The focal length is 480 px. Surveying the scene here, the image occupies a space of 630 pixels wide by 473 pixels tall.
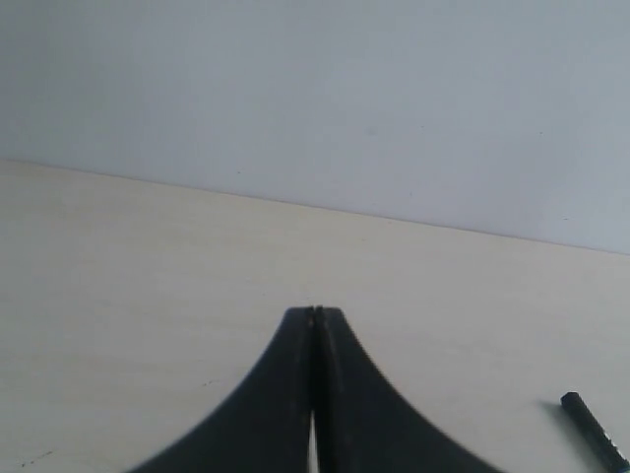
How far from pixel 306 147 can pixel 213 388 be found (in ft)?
1.29

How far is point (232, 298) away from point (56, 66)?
0.40 meters

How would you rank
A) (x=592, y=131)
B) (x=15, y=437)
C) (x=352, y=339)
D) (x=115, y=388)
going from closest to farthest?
(x=352, y=339), (x=15, y=437), (x=115, y=388), (x=592, y=131)

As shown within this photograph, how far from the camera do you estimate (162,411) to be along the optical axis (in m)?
0.35

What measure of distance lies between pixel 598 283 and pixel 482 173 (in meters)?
0.21

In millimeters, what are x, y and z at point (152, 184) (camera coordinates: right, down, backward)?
(-230, -43, -694)

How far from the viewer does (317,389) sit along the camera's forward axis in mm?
94

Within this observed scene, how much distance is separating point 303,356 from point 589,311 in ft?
1.96

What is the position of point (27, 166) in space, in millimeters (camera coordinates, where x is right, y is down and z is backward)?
(-397, -67, -679)

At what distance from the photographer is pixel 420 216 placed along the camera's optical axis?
743 mm

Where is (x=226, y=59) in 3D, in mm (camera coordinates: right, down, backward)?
(-111, -199, -626)

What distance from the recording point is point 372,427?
6.9cm

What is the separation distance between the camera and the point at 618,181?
2.371 ft

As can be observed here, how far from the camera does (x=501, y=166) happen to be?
2.320 feet

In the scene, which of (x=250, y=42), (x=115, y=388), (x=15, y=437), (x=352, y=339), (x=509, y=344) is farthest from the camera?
(x=250, y=42)

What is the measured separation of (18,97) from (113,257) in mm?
299

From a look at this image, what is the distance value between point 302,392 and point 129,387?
32.6cm

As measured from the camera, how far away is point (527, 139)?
2.262ft

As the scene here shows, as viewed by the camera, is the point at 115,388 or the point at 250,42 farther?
the point at 250,42

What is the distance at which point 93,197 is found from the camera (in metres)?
0.63

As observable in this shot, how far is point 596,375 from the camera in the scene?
1.501ft

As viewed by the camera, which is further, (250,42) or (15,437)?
(250,42)

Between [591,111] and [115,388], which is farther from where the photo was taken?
[591,111]
